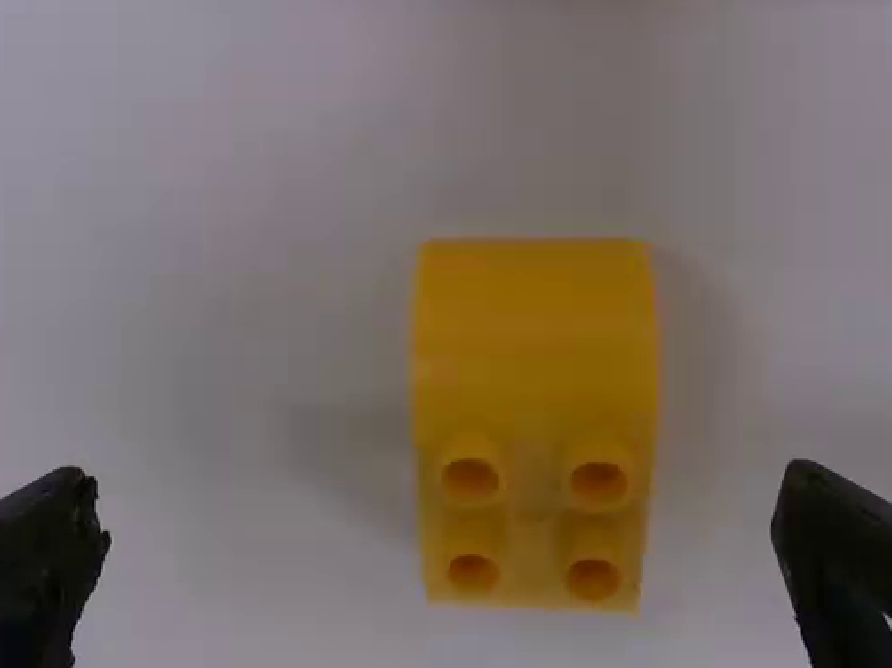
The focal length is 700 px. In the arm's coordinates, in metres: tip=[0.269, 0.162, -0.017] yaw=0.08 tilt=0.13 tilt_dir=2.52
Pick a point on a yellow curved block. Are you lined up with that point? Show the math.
Yellow curved block: pixel (535, 421)
Going straight down, the gripper lands at: (437, 505)
Offset right in the picture ≈ 0.012 m
Offset up in the picture ≈ 0.017 m
Picture right, in the arm's axes = (cos(yaw), sin(yaw)) = (cos(0.08), sin(0.08)) = (0.997, 0.080)
Picture up, in the arm's axes = (-sin(yaw), cos(yaw)) = (-0.080, 0.997)
Move = offset right × picture right + offset up × picture up = 0.012 × (0.997, 0.080) + 0.017 × (-0.080, 0.997) = (0.011, 0.018) m
Target = tip + move = (0.269, 0.162) + (0.011, 0.018) = (0.280, 0.180) m
Distance to move = √(0.011² + 0.018²) = 0.021 m
Lined up (within 0.02 m)? 0.021 ≥ 0.02, so no
